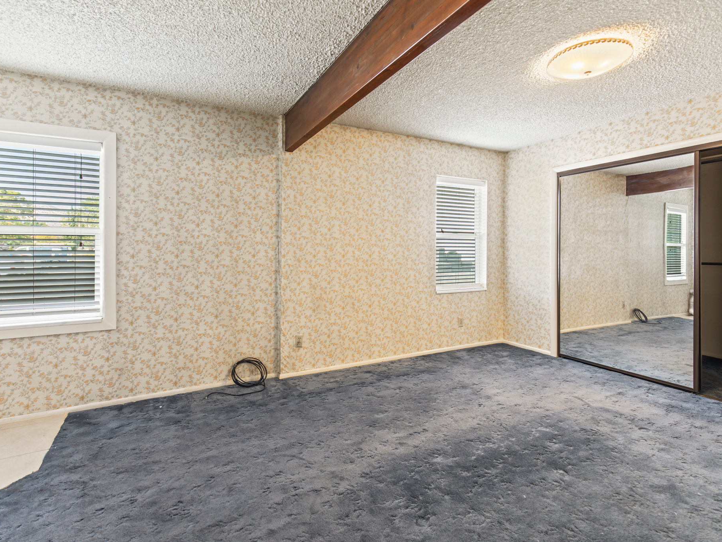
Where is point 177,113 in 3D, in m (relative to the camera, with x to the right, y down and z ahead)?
(-1.53, -1.31, 3.06)

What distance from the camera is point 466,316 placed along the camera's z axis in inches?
180

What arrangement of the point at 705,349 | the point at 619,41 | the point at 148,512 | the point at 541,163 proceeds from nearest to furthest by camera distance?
the point at 148,512 < the point at 619,41 < the point at 705,349 < the point at 541,163

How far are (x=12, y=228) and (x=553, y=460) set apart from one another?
12.7ft

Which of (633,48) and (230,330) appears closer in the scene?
(633,48)

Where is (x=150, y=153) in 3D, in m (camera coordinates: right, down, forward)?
(-1.71, -0.95, 2.98)

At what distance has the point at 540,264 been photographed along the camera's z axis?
433 centimetres

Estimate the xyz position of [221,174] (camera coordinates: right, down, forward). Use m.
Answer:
(-1.23, -0.85, 3.23)

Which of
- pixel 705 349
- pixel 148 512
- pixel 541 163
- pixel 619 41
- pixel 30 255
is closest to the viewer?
pixel 148 512

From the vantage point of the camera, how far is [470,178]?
4538 mm

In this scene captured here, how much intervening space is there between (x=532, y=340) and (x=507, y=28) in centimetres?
349

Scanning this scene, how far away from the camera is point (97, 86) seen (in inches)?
111

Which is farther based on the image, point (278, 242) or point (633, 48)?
point (278, 242)

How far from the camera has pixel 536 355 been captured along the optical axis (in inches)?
166

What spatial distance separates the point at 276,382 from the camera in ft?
11.1

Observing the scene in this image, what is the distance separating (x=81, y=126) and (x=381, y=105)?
236 centimetres

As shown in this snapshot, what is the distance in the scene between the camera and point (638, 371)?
3.51 meters

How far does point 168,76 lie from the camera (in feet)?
8.69

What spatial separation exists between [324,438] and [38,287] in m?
2.39

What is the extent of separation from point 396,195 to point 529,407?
2438 millimetres

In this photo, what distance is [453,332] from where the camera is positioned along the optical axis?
176 inches

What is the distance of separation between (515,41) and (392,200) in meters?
2.01

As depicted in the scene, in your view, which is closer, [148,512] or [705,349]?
[148,512]
